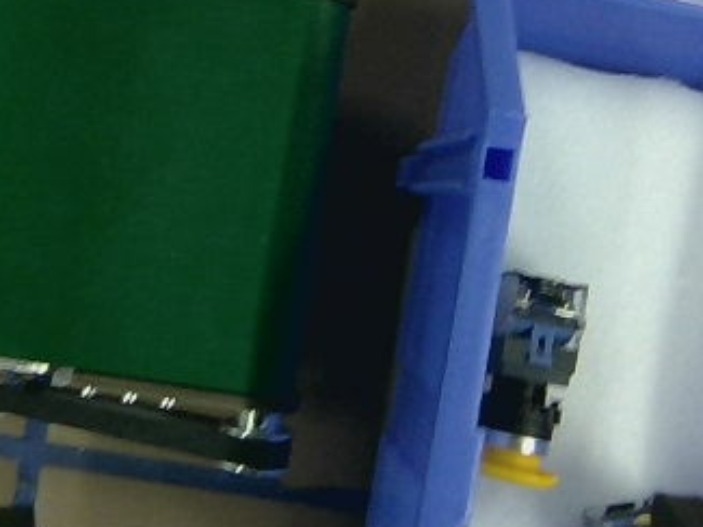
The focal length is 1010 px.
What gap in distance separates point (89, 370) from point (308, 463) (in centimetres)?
12.3

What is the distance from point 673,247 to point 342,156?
0.14m

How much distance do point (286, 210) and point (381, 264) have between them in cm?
8.8

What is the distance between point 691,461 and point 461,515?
16.3cm

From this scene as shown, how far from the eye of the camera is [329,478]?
44.4cm

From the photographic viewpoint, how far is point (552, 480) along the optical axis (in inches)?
15.86

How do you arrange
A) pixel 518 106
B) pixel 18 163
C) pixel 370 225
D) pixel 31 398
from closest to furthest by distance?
pixel 518 106 < pixel 18 163 < pixel 31 398 < pixel 370 225

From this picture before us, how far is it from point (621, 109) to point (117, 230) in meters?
0.21

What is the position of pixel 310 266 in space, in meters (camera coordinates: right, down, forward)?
(-0.015, 0.001, 0.374)

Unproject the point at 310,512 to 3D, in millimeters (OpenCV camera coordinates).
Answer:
(-18, 106, 444)

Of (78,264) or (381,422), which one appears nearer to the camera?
(78,264)

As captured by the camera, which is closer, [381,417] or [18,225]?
[18,225]

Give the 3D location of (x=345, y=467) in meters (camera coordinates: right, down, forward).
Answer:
(-0.003, 0.087, 0.445)

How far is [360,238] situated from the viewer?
0.44 meters

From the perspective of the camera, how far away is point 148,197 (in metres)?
0.36

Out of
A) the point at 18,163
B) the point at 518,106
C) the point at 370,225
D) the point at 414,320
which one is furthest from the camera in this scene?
the point at 370,225

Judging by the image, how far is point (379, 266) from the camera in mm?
442

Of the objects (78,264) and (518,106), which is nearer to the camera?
(518,106)

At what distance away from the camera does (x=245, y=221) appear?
1.189 feet

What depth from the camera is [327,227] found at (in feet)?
1.44

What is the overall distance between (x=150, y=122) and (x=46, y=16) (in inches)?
2.12

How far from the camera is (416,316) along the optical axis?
0.41m

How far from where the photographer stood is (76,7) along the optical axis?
0.35 m
